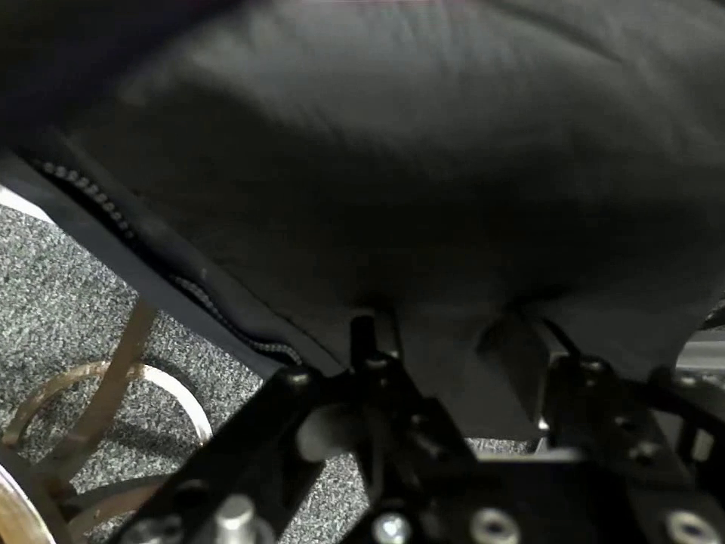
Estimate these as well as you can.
<question>camera to the surface at x=16, y=384 distance pls
Report lengths in inches. Roughly is fine.</question>
<answer>29 in</answer>
<question>For this image, determine the depth of the surface at x=53, y=294. Report lengths in inches. Roughly is fine.</question>
<answer>30 in</answer>
<question>Tell me which of the surface at x=6, y=259 and the surface at x=32, y=492 is more distant from the lens.</question>
<answer>The surface at x=6, y=259</answer>
<question>Is the separation between the surface at x=94, y=497 and the camera under 10 in? Write 1 for yes and 0 for no.</question>
<answer>0</answer>
<question>the depth at the surface at x=238, y=391? Report lengths in inches. Roughly is fine.</question>
<answer>31 in</answer>
<question>How much distance separates the camera from the surface at x=131, y=359? Report lengths in inches. Roughly is fine.</question>
<answer>26 in</answer>
